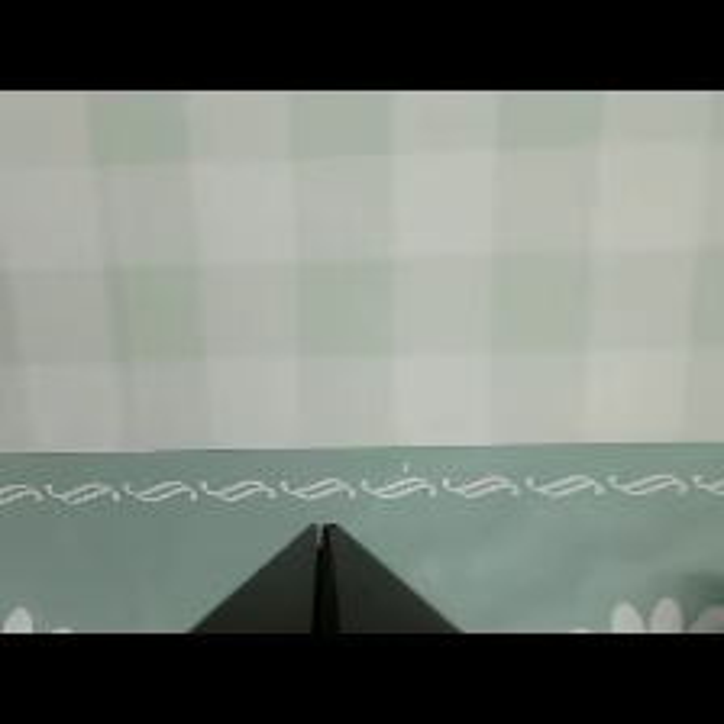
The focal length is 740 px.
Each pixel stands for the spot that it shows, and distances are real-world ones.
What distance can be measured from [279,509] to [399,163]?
163 mm

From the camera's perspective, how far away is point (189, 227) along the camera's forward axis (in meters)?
0.319

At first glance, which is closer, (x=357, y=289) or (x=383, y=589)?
(x=383, y=589)

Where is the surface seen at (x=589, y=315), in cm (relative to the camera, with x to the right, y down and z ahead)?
(11.9, -3.8, 32.1)

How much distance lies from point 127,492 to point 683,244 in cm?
26.9

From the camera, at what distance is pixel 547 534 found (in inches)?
13.59

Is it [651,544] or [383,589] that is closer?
[383,589]

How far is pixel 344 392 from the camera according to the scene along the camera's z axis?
1.099 ft

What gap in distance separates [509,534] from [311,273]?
0.152 m

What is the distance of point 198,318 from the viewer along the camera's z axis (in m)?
0.329

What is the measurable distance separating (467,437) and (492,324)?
0.173 feet

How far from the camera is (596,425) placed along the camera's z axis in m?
0.333

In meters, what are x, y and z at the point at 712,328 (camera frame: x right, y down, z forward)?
(0.171, -0.032, 0.320)

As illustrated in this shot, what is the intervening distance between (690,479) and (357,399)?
15.5cm

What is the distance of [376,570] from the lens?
0.524 feet

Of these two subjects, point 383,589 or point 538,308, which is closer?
point 383,589

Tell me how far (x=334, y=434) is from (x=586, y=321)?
0.121 meters

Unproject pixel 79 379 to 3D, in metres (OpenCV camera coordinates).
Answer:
(-0.107, -0.010, 0.338)

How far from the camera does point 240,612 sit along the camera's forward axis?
0.451ft

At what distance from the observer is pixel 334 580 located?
163 millimetres

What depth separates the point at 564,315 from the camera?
0.322 meters
